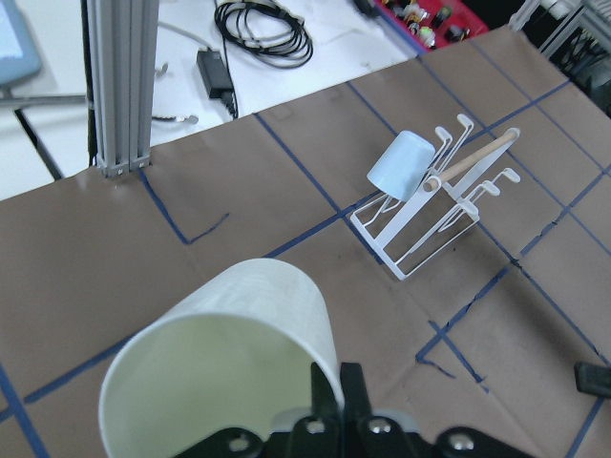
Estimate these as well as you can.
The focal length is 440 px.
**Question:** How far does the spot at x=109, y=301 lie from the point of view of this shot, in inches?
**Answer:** Depth: 20.9 in.

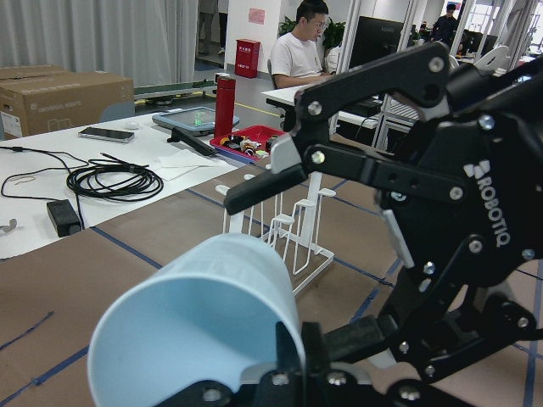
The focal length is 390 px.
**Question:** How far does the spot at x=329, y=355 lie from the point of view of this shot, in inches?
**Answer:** Depth: 7.6 in.

